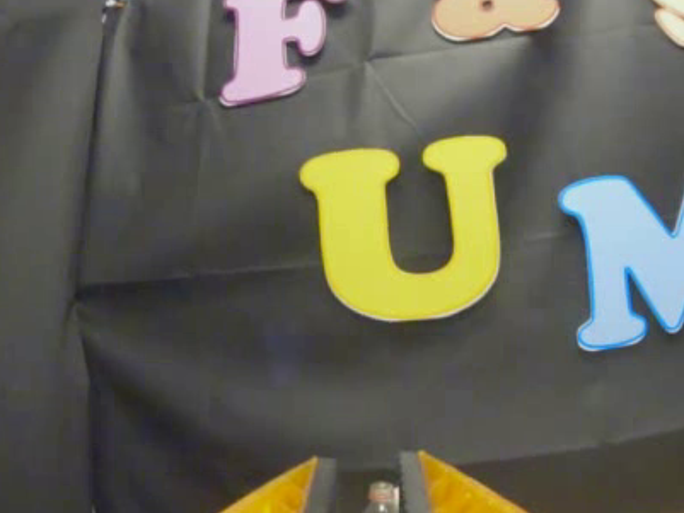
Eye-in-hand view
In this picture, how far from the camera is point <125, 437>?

It's roughly 38.8 in from the lens.

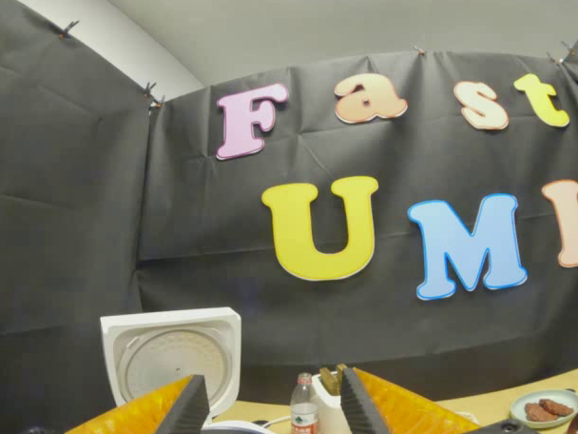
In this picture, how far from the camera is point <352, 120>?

It's roughly 38.4 in from the lens.

